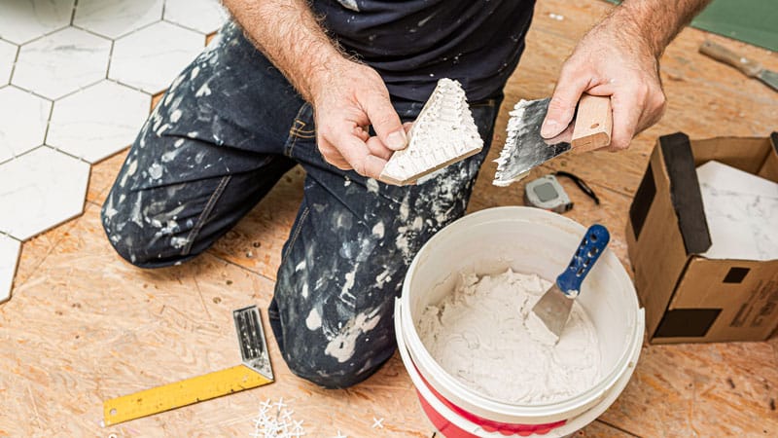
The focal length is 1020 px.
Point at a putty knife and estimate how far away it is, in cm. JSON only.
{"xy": [571, 280], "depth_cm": 125.1}
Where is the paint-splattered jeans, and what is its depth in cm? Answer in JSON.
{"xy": [330, 227], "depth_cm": 130.4}
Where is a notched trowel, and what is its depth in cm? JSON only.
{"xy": [545, 149], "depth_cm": 110.4}
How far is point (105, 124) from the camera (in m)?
1.62
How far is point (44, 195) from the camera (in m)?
1.52
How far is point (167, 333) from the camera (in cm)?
138.6
